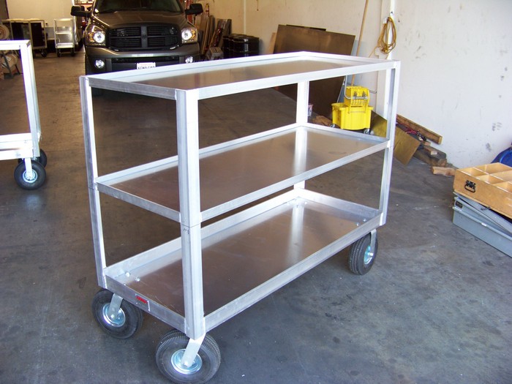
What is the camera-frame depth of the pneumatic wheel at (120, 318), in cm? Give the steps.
Edges: (93, 300), (140, 327)
True span parallel to the image plane ≈ 25.2 cm
Apparent span = √((140 − 93)² + (327 − 300)²) = 54 px
Focal length ≈ 530 px
Distance = focal length × true span ÷ apparent span = 530 × 25.2 ÷ 54 = 247.3 cm
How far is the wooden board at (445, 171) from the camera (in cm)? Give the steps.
Edges: (431, 170), (455, 172)
True span parallel to the image plane ≈ 22.3 cm
Apparent span = √((455 − 431)² + (172 − 170)²) = 24 px
Distance = focal length × true span ÷ apparent span = 530 × 22.3 ÷ 24 = 492.5 cm
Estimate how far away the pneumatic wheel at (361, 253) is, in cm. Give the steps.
Edges: (368, 233), (362, 275)
True span parallel to the image plane ≈ 24.6 cm
Apparent span = √((368 − 362)² + (275 − 233)²) = 42 px
Distance = focal length × true span ÷ apparent span = 530 × 24.6 ÷ 42 = 310.4 cm
